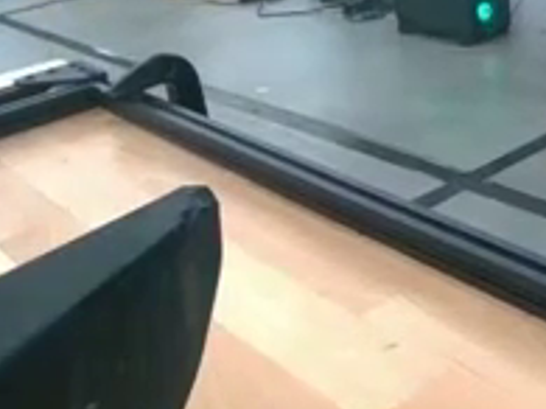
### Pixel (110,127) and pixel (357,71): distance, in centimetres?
About 262.0 cm.

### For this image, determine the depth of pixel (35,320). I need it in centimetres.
Depth: 7.8 cm.

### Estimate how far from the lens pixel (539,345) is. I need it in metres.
Its depth is about 0.391 m.

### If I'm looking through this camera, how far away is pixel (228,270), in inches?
It's about 20.1 in away.

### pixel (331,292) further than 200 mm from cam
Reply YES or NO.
YES

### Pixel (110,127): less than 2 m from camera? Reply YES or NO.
YES

